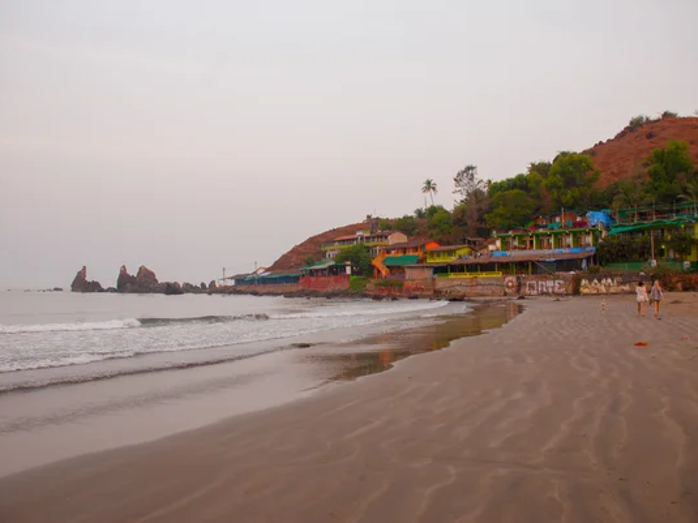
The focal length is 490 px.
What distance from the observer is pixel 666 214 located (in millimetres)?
54995

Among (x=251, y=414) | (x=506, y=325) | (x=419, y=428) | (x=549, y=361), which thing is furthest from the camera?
(x=506, y=325)

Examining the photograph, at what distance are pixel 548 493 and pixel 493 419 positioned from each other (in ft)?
7.22

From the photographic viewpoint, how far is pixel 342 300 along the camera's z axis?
6903cm

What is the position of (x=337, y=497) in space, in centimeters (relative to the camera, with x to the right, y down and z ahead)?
(-9, 191, 395)

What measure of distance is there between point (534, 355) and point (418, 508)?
791 cm

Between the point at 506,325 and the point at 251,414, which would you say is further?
the point at 506,325

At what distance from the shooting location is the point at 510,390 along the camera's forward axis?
24.1ft

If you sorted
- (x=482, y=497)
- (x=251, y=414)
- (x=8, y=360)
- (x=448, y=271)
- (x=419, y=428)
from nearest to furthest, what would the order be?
1. (x=482, y=497)
2. (x=419, y=428)
3. (x=251, y=414)
4. (x=8, y=360)
5. (x=448, y=271)

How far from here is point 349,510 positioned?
369 cm

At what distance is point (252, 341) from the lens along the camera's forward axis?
19335 millimetres

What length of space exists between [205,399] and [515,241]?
200ft

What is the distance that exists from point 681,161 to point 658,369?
229ft

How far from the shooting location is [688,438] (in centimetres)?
463

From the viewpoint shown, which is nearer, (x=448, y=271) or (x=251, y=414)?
(x=251, y=414)

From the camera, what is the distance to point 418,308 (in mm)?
41744

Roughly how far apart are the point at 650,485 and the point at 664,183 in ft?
237

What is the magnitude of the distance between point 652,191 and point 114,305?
233 feet

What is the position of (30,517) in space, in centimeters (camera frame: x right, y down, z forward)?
(-267, 215, 414)

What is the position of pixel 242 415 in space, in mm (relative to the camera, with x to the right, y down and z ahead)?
(-1605, 2315, 7353)

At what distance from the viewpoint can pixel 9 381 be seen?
1096 cm

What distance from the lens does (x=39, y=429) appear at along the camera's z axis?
715cm

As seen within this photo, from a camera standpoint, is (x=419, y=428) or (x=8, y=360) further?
(x=8, y=360)
